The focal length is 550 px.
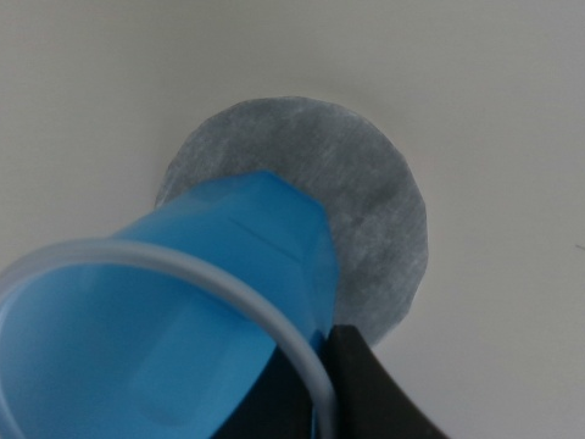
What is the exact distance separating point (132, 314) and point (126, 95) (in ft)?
0.25

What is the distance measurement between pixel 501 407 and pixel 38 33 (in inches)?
7.67

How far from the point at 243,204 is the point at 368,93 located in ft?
0.16

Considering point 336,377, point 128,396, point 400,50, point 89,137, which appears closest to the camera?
point 336,377

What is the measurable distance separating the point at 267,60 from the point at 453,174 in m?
0.07

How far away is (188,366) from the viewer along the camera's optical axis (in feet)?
0.48

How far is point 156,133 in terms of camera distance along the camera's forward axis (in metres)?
0.18

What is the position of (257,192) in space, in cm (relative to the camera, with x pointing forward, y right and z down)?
(16.8, -1.1, -0.8)

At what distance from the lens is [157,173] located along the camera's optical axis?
0.18m

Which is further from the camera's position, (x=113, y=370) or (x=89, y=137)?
(x=89, y=137)

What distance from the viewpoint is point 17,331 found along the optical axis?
16.8 centimetres

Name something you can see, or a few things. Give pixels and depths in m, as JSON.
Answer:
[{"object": "cup", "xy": [168, 329], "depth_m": 0.147}, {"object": "mat", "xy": [379, 209], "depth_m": 0.162}]

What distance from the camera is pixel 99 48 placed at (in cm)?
18.2

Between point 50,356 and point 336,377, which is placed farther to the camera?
point 50,356

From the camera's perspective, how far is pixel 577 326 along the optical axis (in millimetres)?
170

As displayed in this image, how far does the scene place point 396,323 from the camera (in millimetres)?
166

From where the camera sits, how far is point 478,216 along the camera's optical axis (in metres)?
0.17

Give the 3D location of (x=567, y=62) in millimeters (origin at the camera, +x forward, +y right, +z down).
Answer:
(156, 77, -44)
